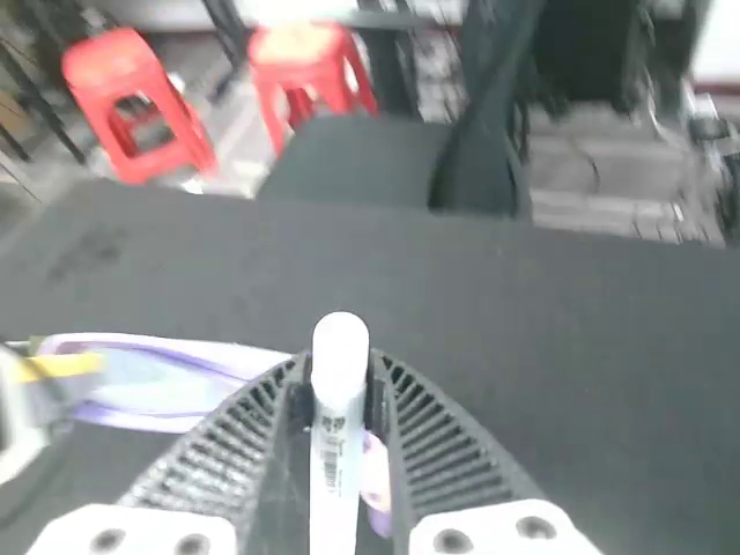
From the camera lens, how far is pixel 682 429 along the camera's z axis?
35.9cm

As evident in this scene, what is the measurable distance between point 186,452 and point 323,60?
54.82 inches

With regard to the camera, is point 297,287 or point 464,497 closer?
point 464,497

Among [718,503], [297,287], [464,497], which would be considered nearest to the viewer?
[464,497]

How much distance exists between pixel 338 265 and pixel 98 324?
23.7cm

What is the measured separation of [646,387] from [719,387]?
0.158 ft

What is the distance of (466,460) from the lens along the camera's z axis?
9.3cm

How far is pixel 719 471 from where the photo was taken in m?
0.34

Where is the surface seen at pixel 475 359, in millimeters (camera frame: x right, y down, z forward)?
(76, 64, 412)

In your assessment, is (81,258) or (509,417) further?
(81,258)

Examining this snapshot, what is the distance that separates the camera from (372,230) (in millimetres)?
501

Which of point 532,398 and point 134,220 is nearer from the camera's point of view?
point 532,398

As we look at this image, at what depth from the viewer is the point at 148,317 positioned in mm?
496

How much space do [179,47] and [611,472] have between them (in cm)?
246.4

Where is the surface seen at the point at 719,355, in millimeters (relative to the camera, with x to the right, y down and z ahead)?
(248, 57, 381)

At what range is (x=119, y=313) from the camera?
0.50 meters

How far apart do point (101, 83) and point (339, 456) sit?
1.73 meters

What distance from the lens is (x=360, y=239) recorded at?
1.635 ft

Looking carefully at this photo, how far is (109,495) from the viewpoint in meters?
0.40

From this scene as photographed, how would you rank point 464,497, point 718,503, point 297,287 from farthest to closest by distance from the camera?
point 297,287, point 718,503, point 464,497

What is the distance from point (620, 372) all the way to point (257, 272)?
1.067 ft

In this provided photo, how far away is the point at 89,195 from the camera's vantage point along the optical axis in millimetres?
612

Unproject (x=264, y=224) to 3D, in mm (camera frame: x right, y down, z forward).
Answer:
(-118, -54, 532)
